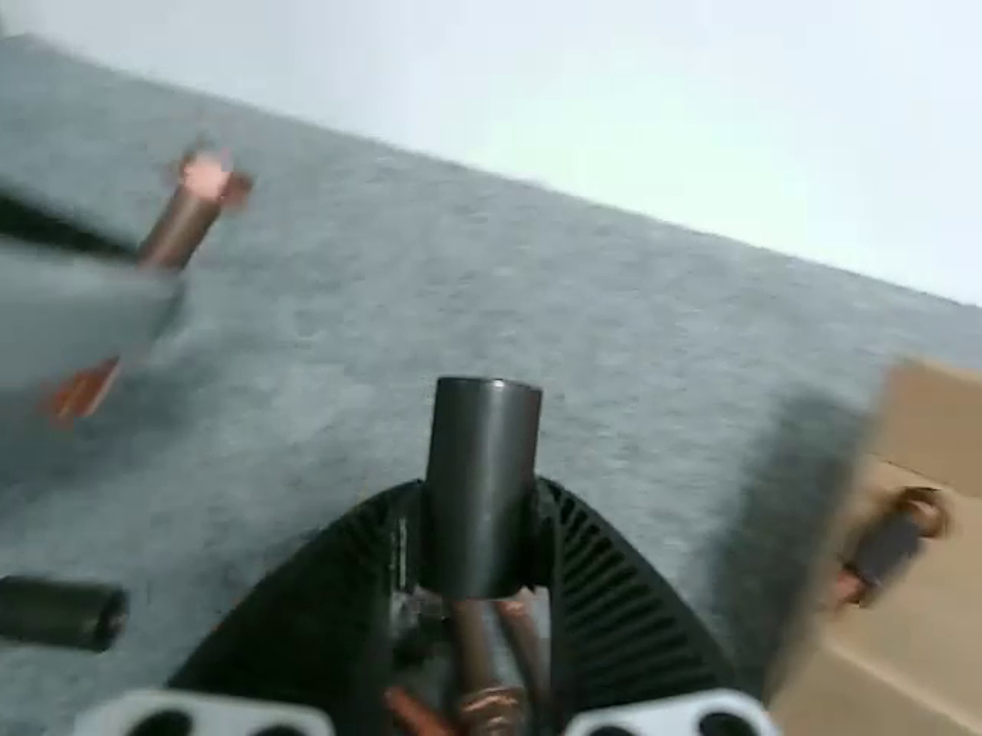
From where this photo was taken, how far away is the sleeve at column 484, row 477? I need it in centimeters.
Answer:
approximately 12.2 centimeters
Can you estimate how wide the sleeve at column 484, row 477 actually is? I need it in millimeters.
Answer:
approximately 19 millimeters
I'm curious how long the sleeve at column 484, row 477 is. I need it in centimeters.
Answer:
approximately 3.8 centimeters
